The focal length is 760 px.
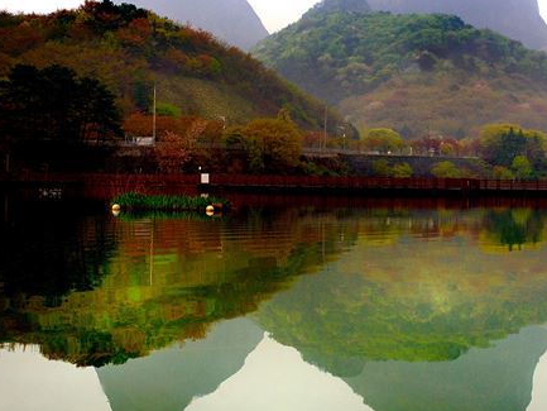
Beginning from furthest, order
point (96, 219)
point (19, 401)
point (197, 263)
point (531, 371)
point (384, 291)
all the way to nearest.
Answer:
point (96, 219)
point (197, 263)
point (384, 291)
point (531, 371)
point (19, 401)

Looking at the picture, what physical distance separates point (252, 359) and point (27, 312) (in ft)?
18.3

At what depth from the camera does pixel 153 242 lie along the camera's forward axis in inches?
1202

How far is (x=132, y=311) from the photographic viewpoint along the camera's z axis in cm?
1714

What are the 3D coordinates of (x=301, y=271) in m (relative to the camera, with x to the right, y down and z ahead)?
(0.89, 2.09, 24.14)

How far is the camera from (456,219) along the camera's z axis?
1970 inches

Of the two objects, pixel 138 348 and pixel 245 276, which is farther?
pixel 245 276

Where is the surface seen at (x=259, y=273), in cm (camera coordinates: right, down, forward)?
(-43, 210, 2343)

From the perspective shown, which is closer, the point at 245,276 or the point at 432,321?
the point at 432,321

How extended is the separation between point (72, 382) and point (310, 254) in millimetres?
16508

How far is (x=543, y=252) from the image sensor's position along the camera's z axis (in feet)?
103

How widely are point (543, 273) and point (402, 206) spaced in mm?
39012

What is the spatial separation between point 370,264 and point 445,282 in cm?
370

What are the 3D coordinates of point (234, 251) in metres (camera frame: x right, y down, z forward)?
(-1.47, 1.71, 28.59)

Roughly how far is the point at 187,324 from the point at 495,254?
56.6ft

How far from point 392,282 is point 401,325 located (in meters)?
5.13

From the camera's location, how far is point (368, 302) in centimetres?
1907

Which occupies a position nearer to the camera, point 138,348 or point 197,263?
point 138,348

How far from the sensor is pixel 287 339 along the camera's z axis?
52.2ft

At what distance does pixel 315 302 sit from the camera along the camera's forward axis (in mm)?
19113

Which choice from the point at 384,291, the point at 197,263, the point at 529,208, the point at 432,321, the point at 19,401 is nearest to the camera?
the point at 19,401

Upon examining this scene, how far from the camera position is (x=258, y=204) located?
6297 centimetres

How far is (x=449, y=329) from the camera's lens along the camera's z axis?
16759 millimetres
